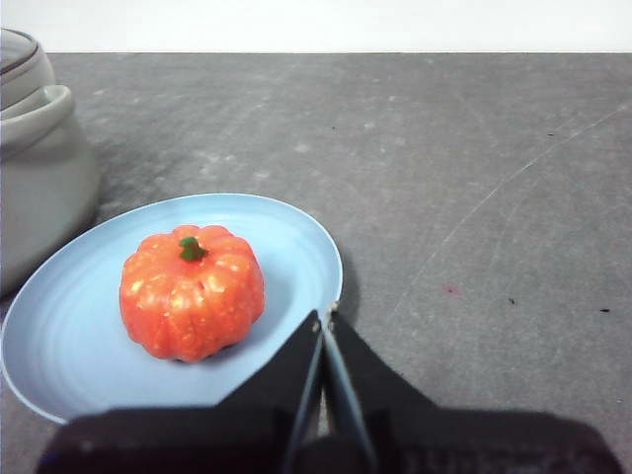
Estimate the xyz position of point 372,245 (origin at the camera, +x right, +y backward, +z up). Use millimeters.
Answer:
(36, -332, -7)

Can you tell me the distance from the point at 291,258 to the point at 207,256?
8.3 centimetres

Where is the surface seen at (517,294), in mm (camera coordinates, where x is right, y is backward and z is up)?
(123, -283, -37)

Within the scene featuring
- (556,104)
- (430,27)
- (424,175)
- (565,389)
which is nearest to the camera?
(565,389)

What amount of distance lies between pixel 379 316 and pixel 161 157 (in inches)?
12.13

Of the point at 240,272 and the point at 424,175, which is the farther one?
the point at 424,175

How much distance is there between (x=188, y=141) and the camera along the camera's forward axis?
0.494 metres

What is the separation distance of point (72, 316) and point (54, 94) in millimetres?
143

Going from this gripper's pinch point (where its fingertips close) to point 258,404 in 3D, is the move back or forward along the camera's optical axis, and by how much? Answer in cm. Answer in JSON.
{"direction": "back", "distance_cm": 5.5}

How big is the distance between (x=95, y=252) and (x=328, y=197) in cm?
18.6

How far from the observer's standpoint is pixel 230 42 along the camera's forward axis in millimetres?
765

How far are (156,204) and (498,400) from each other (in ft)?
0.893

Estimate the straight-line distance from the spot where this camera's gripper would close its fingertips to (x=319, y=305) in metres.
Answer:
0.145

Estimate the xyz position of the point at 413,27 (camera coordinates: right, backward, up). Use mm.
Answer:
(136, -683, 319)

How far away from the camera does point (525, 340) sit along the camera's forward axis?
0.839 ft

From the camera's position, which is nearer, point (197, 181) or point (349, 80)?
point (197, 181)

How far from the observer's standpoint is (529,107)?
505 mm

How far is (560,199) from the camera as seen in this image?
35.8 centimetres

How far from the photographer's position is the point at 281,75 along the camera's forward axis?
65.2 centimetres

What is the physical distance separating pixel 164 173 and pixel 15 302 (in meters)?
0.203

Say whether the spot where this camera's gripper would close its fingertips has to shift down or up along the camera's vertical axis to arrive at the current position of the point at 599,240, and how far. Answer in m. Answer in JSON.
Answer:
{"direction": "up", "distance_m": 0.023}

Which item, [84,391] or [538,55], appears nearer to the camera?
[84,391]

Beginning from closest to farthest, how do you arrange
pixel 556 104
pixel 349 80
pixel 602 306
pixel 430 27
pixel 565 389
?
pixel 565 389, pixel 602 306, pixel 556 104, pixel 349 80, pixel 430 27

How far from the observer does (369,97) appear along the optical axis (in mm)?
565

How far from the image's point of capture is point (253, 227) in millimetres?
342

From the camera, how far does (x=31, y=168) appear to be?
276 mm

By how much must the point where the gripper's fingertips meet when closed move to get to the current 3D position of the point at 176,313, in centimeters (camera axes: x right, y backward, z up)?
(-7.4, -8.9, -1.3)
